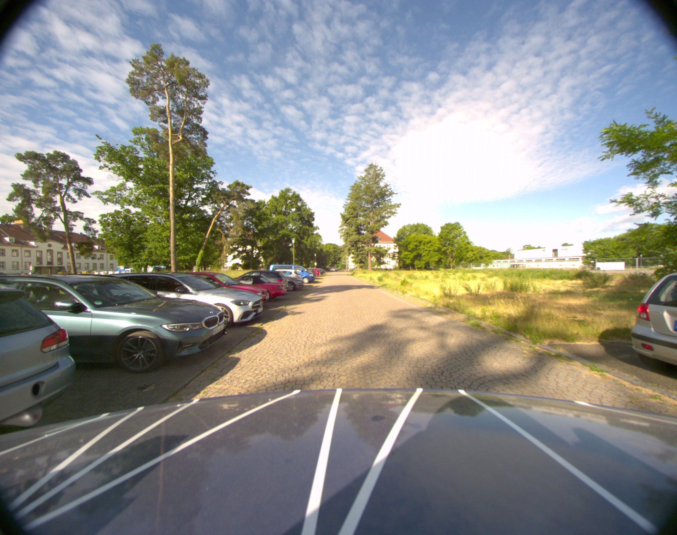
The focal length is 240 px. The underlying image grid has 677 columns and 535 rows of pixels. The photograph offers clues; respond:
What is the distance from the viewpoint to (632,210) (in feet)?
25.4

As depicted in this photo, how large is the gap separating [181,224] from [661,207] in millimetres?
53896

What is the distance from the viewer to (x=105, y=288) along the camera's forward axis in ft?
14.7

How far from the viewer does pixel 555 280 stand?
1826 centimetres

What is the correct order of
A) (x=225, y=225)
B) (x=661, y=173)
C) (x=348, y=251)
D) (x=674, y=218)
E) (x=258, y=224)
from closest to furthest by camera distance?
(x=661, y=173), (x=674, y=218), (x=225, y=225), (x=258, y=224), (x=348, y=251)

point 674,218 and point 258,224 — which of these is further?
point 258,224

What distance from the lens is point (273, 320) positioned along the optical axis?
7.93 meters

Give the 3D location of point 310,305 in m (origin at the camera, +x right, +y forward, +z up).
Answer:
(-1.35, 10.90, -1.60)

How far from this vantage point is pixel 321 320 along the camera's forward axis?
7.43m

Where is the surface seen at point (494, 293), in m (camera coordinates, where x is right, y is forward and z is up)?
(8.11, 12.49, -1.20)

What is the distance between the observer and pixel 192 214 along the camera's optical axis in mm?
46561

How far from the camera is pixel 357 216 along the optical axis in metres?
65.3

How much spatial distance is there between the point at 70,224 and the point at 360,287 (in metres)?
55.1

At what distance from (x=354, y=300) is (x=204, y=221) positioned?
45.4 meters

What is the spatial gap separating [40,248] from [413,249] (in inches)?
4719

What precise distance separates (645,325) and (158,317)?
7.25m

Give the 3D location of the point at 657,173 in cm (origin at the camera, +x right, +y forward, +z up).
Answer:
(738, 552, 224)

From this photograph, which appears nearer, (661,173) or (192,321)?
(192,321)

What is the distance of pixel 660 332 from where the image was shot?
299 cm

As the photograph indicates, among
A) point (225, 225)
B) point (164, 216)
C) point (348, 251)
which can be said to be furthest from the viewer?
point (348, 251)

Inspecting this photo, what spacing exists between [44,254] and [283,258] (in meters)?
81.6

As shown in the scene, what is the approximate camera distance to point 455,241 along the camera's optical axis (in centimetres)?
5246

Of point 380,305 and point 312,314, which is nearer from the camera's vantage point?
point 312,314
